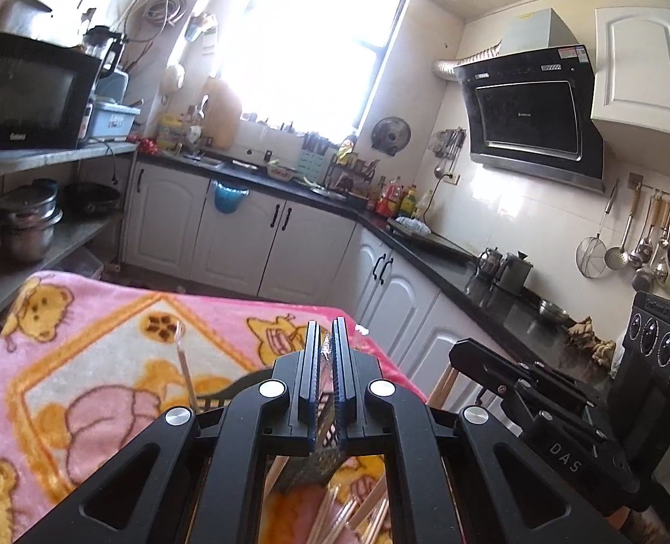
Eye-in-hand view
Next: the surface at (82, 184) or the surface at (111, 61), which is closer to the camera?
Going with the surface at (111, 61).
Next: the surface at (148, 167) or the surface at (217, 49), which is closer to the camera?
Going with the surface at (148, 167).
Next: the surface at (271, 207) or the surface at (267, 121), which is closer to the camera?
Going with the surface at (271, 207).
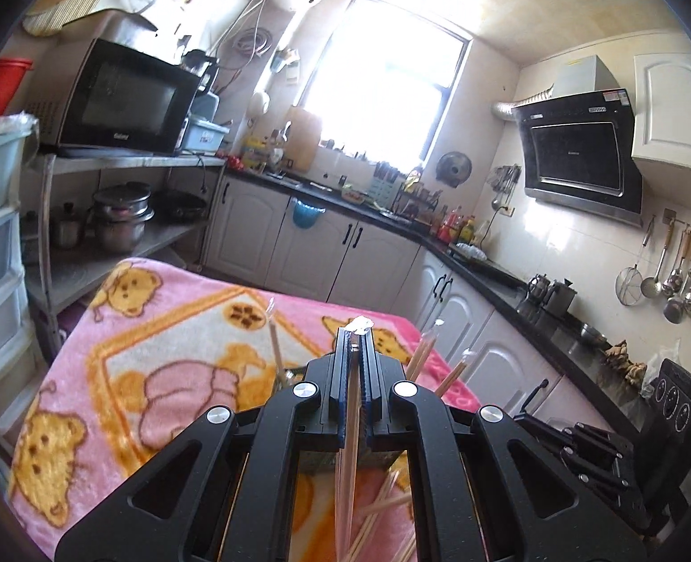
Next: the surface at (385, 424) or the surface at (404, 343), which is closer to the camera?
Going with the surface at (385, 424).
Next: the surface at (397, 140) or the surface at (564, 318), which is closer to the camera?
Going with the surface at (564, 318).
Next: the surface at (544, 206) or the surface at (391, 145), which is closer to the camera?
Going with the surface at (544, 206).
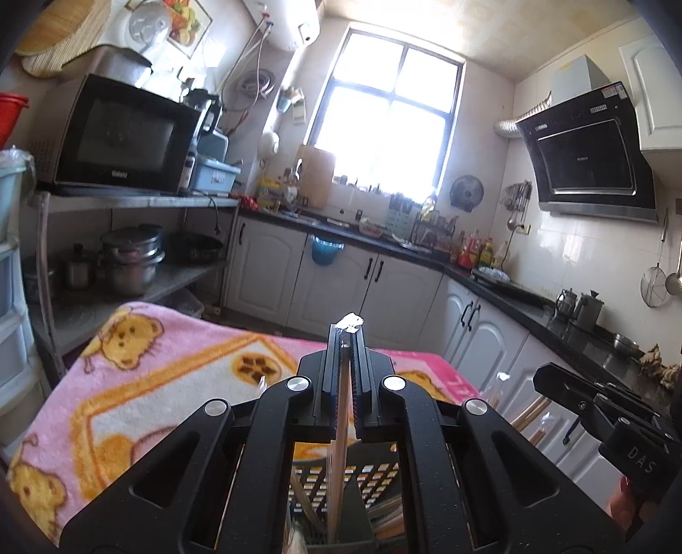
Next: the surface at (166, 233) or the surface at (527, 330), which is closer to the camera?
Going with the surface at (527, 330).
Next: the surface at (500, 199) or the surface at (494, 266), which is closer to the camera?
Going with the surface at (494, 266).
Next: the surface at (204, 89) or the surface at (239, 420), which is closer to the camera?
Going with the surface at (239, 420).
